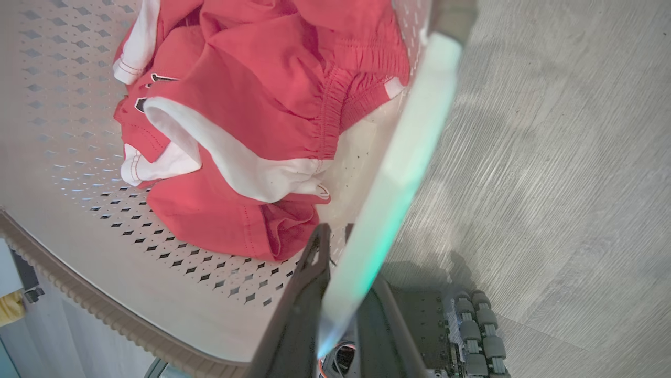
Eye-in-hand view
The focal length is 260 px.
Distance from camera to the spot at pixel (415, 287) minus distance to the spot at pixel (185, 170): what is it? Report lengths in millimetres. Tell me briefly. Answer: The spot at pixel (415, 287) sits 223mm further back.
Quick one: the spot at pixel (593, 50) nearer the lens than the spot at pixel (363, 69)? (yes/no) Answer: No
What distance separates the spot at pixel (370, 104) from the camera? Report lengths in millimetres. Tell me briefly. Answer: The camera is 171mm from the spot at pixel (370, 104).
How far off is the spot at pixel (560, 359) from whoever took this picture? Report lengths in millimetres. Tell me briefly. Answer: Maybe 371mm.
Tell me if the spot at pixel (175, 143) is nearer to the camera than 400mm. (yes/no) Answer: Yes
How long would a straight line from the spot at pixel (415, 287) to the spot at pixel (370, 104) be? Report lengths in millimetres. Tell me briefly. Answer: Best guess: 329mm.
